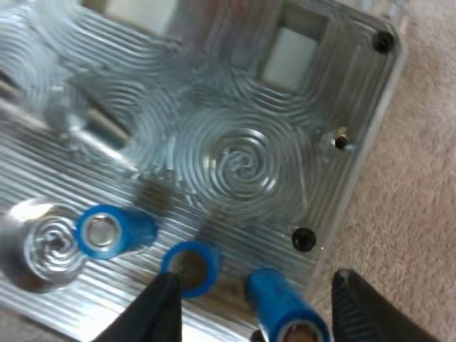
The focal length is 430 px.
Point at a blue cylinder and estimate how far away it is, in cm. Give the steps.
Location: (110, 231)
Edge pixels: (116, 206), (116, 256)
Size in the image = 256 - 206 = 50 px
Physical size: about 1.6 cm
Depth = focal length * physical size / size in the image = 430 * 1.6 / 50 = 13.8 cm
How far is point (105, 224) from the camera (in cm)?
14.2
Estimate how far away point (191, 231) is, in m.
0.187
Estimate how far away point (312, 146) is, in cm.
19.0
